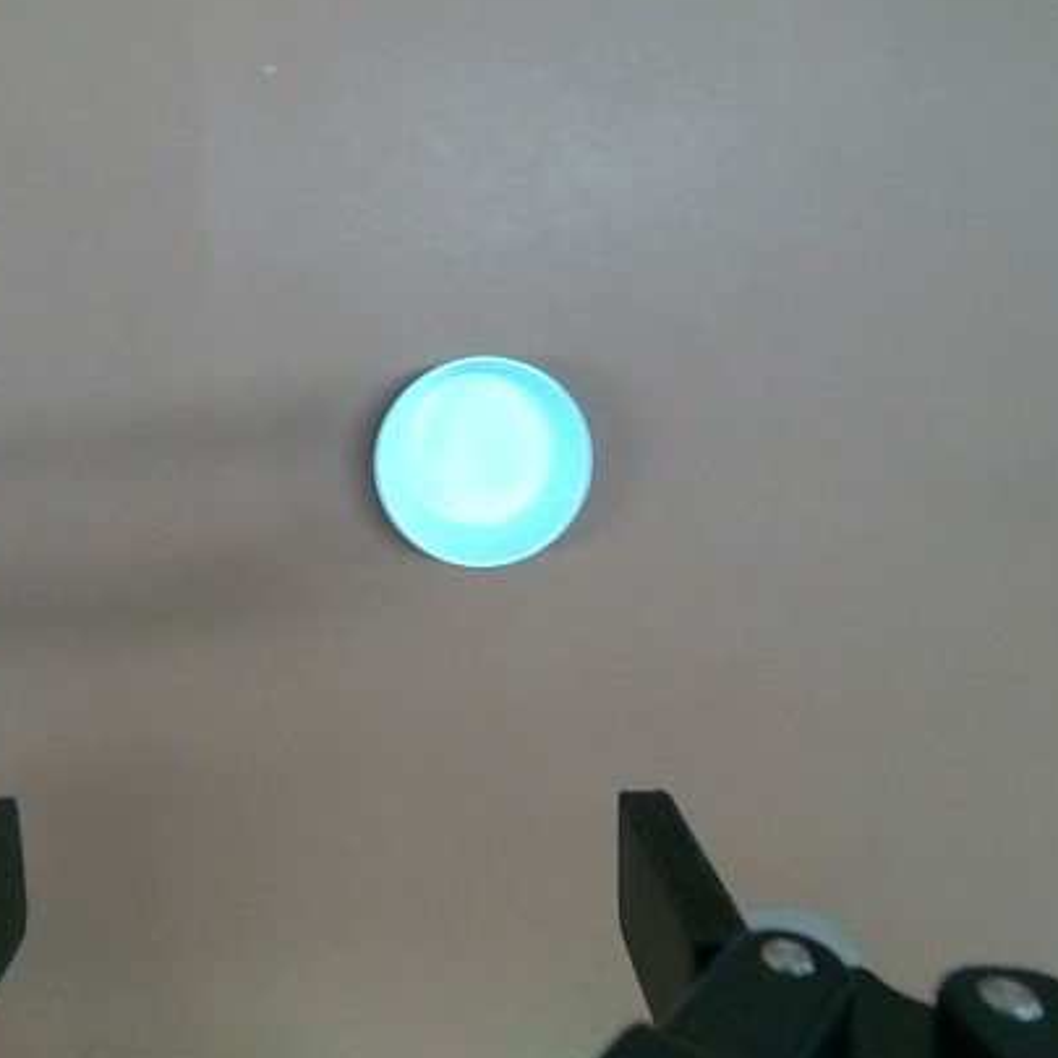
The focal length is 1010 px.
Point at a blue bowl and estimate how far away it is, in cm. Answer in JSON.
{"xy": [481, 445], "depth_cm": 60.3}
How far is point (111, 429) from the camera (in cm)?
60.9
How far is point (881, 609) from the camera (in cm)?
63.2
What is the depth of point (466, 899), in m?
0.661
